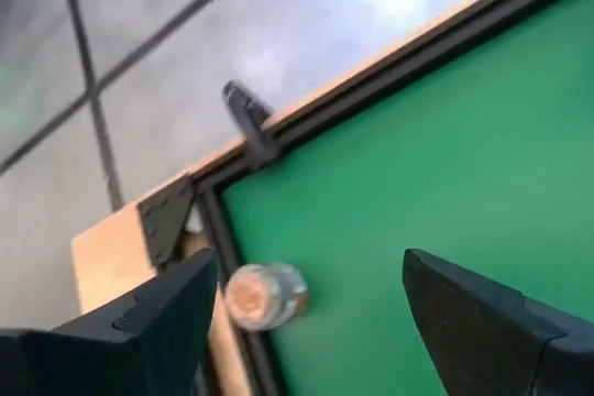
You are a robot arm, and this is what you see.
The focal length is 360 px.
check: width of the lone brown-capped jar < 2.8 centimeters?
A) Yes B) No

B) No

Give the depth of the lone brown-capped jar relative to the camera.
A) 11 centimeters B) 21 centimeters

B) 21 centimeters

